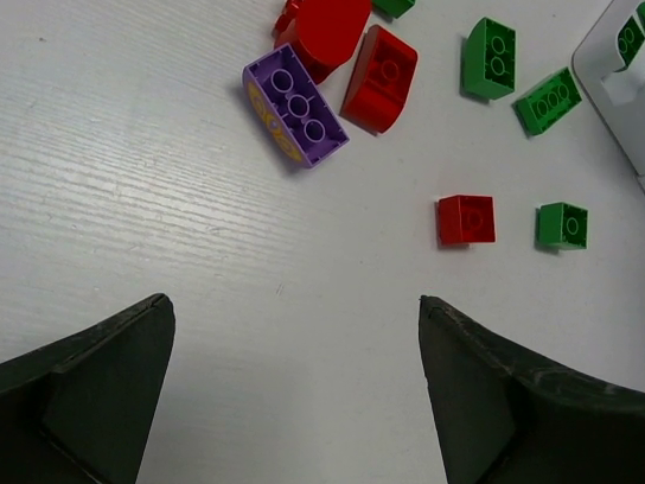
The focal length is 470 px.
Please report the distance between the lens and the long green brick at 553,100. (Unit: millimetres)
374 mm

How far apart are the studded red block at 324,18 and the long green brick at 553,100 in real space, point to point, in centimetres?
22.3 cm

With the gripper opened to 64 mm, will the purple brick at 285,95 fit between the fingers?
yes

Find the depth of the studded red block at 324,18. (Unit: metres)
0.256 m

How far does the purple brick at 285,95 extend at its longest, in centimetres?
6.3 cm

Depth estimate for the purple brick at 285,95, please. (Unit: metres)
0.260 m

